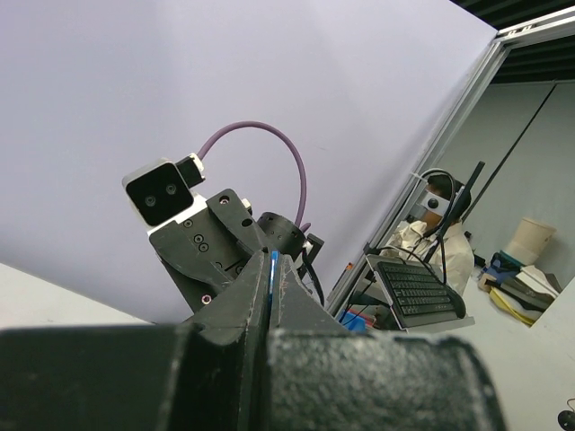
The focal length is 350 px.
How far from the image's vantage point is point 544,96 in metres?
3.492

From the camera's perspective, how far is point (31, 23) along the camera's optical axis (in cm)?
68.7

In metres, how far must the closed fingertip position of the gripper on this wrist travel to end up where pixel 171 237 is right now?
0.124

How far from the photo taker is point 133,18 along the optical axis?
687 mm

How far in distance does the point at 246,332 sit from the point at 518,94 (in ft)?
15.655

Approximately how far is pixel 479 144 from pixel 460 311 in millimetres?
3685

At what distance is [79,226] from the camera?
2.689 ft

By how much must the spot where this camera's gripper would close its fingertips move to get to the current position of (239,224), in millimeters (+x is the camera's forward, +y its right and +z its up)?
(95, -27, 14)

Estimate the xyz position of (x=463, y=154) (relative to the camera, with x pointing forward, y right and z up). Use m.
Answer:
(4.159, 2.104, 0.767)

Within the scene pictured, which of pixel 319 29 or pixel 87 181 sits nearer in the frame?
pixel 319 29

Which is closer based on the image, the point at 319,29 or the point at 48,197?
the point at 319,29

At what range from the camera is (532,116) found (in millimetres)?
3507

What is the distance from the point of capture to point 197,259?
229mm

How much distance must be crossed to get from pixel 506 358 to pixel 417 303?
2089mm

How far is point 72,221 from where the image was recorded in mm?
815

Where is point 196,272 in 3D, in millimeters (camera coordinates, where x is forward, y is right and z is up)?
(223, -56, -33)

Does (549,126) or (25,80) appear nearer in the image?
(25,80)

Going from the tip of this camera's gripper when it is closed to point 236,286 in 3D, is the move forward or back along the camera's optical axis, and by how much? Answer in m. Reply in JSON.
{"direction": "back", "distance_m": 0.046}

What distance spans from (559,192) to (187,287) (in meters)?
3.496

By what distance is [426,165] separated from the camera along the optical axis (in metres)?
0.773

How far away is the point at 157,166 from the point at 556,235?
327.4 cm

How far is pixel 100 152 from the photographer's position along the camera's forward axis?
2.518ft

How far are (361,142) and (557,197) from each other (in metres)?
2.918

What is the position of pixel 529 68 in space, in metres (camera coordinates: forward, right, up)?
(3.643, 2.547, 1.576)

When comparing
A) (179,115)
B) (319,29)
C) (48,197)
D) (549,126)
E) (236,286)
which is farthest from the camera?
(549,126)

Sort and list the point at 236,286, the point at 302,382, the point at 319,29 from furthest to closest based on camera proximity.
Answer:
1. the point at 319,29
2. the point at 236,286
3. the point at 302,382

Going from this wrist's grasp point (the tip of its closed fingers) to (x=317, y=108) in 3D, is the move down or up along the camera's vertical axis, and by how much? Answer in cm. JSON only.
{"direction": "up", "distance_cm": 25.4}
